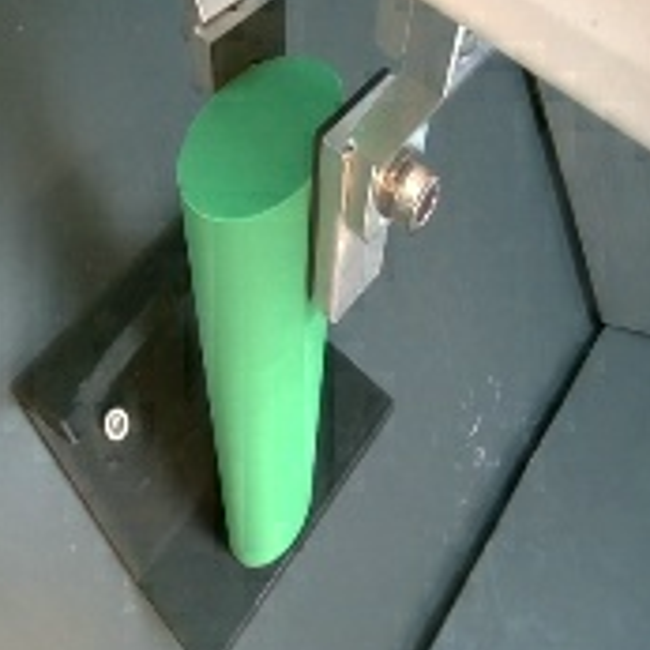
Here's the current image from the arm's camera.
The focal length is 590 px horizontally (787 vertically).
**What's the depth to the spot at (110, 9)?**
Approx. 22.2 cm.

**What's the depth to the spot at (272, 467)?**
Approx. 17.9 cm.

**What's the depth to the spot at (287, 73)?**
Approx. 13.3 cm.

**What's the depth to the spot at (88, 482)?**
Approx. 21.1 cm.

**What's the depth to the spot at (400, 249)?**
Approx. 32.2 cm.

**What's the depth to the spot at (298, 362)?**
Approx. 15.0 cm.

